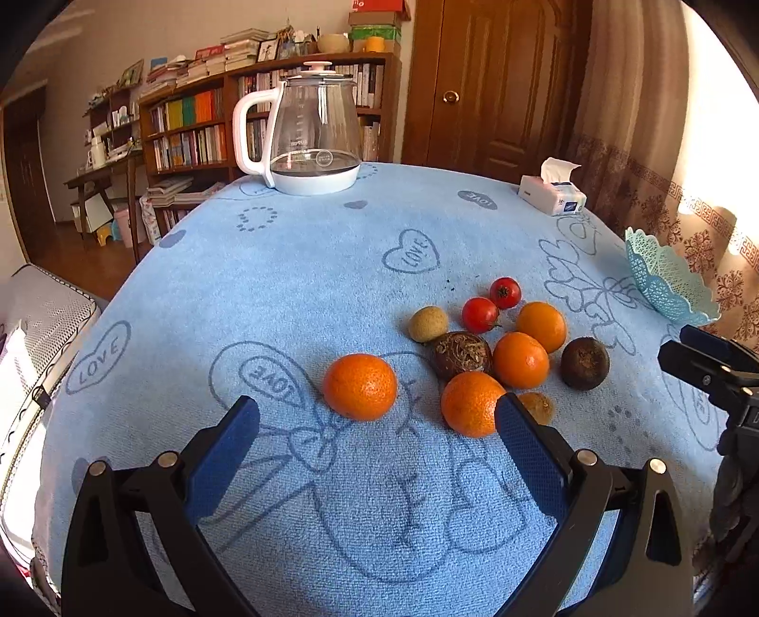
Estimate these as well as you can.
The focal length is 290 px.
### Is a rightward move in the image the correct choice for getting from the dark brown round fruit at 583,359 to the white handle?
no

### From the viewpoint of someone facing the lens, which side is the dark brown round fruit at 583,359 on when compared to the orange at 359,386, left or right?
left

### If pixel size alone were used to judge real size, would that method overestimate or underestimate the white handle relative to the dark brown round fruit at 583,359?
underestimate

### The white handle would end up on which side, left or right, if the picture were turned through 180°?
right

